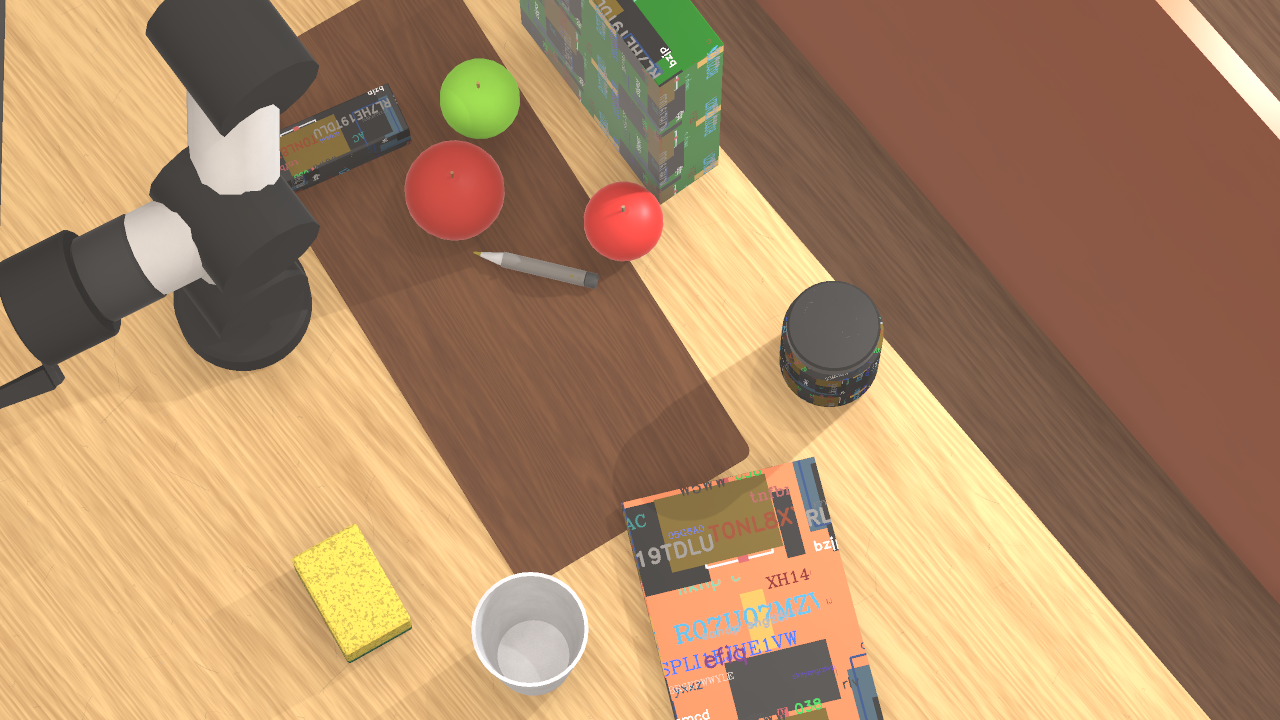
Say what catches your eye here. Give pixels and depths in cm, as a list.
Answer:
- sponge (352, 593): 346.8 cm
- marker (542, 268): 355.8 cm

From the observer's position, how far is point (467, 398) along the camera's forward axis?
11.624 ft

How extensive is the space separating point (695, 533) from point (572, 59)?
15.23 inches

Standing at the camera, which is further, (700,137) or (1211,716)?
(1211,716)

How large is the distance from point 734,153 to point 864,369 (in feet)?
3.38

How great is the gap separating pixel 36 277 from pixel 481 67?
22.60 inches

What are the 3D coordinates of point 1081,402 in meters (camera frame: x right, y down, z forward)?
(0.435, 0.042, 4.398)

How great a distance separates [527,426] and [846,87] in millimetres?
999

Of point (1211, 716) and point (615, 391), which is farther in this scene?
point (1211, 716)

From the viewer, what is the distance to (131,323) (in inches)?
140.23

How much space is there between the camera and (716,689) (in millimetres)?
3470

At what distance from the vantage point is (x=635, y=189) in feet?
11.60

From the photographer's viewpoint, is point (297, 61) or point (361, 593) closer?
point (297, 61)

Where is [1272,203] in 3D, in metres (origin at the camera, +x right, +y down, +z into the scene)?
(0.504, -0.125, 3.557)

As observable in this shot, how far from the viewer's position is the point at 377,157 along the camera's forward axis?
11.793 ft

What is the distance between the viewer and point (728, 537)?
11.490 feet

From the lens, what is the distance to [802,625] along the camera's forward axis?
3483 mm

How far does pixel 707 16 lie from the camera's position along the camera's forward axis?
4.50 meters
